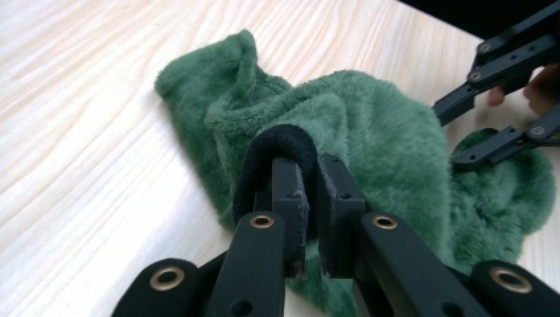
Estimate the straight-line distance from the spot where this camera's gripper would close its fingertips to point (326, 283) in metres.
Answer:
0.055

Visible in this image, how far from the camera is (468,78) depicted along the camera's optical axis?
204 millimetres

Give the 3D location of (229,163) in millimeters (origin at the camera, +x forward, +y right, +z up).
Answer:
(161, -28, -2)

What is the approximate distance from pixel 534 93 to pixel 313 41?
181mm

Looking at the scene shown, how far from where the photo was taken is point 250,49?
199 millimetres

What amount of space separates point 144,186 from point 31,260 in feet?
0.197

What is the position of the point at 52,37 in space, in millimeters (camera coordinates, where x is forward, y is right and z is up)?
(207, -166, 88)

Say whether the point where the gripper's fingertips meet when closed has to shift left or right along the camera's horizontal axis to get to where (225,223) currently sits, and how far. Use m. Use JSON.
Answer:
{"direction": "left", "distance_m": 0.041}

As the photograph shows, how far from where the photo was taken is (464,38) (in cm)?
32.9

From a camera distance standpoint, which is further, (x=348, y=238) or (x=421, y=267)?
(x=348, y=238)

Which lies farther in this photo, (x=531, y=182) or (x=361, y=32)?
(x=361, y=32)

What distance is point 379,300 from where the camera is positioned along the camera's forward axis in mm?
67

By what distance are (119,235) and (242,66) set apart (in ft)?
0.418

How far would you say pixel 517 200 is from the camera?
193 millimetres

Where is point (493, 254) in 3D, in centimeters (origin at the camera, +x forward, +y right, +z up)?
(17.8, 13.4, -6.0)

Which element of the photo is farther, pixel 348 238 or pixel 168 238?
pixel 168 238

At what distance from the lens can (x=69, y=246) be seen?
0.143m

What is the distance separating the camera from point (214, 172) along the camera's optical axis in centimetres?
17.2

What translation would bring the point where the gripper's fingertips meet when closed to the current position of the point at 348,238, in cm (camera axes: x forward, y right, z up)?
(-3.7, 0.9, -1.4)

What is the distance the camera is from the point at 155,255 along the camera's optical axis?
14.9 cm

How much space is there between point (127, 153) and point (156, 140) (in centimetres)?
1.9

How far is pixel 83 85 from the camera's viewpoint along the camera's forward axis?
0.631 ft

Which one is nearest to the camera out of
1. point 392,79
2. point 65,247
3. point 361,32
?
point 65,247

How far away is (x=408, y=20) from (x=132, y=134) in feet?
1.022

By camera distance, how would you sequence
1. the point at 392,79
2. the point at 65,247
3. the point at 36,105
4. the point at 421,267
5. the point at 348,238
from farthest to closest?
the point at 392,79 → the point at 36,105 → the point at 65,247 → the point at 348,238 → the point at 421,267

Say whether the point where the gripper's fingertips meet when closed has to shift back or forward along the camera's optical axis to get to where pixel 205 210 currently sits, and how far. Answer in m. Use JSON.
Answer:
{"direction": "forward", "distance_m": 0.053}
